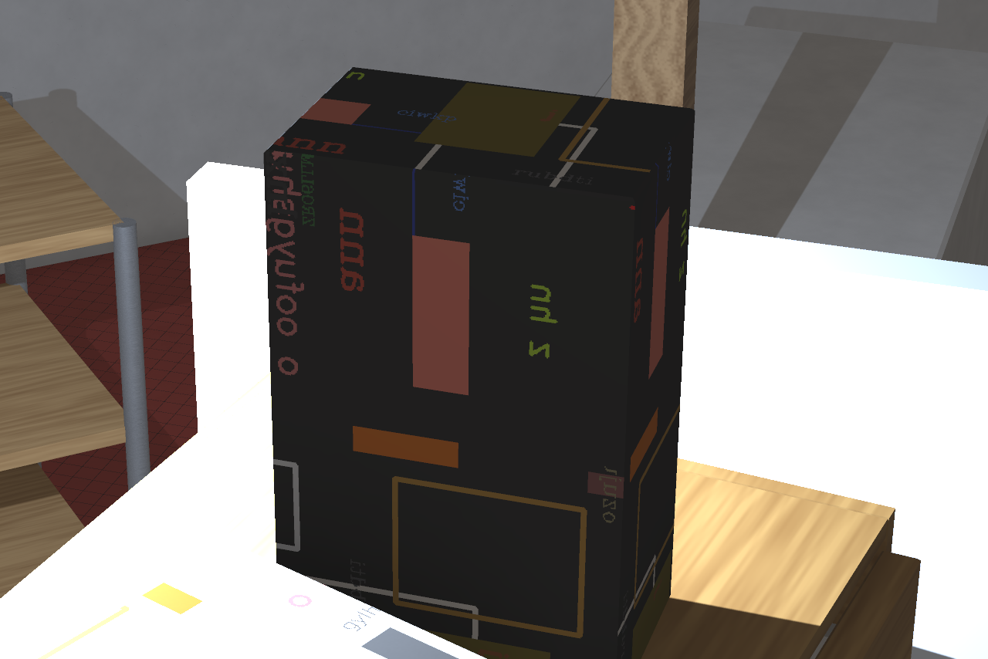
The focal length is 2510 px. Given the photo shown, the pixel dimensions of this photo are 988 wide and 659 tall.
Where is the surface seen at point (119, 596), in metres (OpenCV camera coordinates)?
(-0.105, 0.075, 0.704)

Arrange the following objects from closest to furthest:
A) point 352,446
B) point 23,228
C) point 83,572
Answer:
point 352,446 < point 83,572 < point 23,228

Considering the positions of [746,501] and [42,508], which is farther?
[42,508]

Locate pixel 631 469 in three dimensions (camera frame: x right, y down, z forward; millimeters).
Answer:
(34, 35, 628)

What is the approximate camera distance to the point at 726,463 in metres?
0.90

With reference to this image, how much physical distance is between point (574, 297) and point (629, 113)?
0.195 ft

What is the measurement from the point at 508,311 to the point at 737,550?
152mm

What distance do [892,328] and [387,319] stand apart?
11.32 inches

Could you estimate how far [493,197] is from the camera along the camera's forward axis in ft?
1.97

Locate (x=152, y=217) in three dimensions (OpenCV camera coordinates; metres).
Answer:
(-0.494, -0.161, 3.631)

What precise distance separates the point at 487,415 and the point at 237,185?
31.4 centimetres

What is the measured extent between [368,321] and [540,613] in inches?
3.52

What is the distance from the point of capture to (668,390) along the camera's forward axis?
66.0 cm

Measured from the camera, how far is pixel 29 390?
6.089ft

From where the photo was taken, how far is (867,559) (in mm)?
732

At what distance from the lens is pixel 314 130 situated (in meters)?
0.62

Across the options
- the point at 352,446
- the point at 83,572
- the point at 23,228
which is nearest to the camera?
the point at 352,446

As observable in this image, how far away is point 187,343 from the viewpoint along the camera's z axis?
3367mm

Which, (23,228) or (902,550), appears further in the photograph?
(23,228)

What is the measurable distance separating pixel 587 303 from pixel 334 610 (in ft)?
0.33

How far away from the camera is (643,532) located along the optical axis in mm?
655

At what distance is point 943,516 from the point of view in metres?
0.89

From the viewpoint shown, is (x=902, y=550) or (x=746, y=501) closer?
(x=746, y=501)
